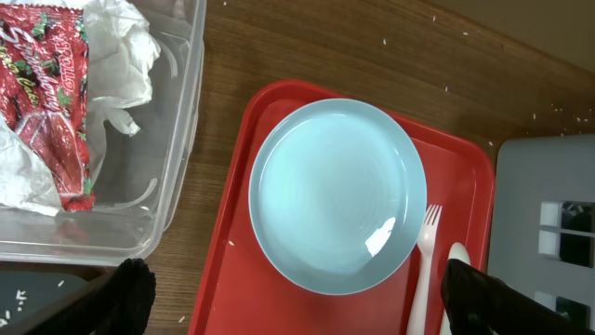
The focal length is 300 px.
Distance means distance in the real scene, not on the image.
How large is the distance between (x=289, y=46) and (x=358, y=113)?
0.096 meters

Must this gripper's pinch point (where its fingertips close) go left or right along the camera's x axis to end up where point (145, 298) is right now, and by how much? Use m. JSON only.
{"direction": "left", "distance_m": 0.046}

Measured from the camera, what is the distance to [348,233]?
304 mm

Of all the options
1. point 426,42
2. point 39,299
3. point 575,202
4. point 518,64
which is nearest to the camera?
point 39,299

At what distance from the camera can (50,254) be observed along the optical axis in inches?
7.90

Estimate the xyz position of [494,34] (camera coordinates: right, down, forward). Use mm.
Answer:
(250, -170, 381)

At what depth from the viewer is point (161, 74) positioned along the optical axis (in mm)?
261

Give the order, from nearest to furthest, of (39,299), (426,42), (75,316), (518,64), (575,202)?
1. (75,316)
2. (39,299)
3. (575,202)
4. (426,42)
5. (518,64)

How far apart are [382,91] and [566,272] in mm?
254

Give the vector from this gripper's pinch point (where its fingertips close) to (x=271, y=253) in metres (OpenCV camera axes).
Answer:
(-0.023, 0.043, 0.178)

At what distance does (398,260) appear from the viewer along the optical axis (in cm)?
30.1

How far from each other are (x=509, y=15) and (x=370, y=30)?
212 mm

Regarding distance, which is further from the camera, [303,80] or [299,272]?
[303,80]

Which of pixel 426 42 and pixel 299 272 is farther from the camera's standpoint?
pixel 426 42

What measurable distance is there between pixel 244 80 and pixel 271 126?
51 mm

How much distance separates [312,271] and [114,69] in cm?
24.0

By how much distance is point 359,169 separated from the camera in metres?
0.311

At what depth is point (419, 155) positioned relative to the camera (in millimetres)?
337

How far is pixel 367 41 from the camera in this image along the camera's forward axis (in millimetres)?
328

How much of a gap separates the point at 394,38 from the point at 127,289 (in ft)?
1.147

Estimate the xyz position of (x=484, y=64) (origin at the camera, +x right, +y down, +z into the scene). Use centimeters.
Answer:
(23.4, -13.0, 37.5)

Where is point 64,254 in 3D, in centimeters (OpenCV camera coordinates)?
(-16.1, 5.9, 20.6)

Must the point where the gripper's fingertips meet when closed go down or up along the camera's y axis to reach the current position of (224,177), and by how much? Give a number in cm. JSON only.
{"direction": "up", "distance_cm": 2.6}

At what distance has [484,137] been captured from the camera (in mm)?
370

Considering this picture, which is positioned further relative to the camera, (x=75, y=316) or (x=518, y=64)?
(x=518, y=64)

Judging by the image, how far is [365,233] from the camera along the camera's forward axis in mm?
310

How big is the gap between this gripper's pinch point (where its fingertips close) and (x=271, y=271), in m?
0.200
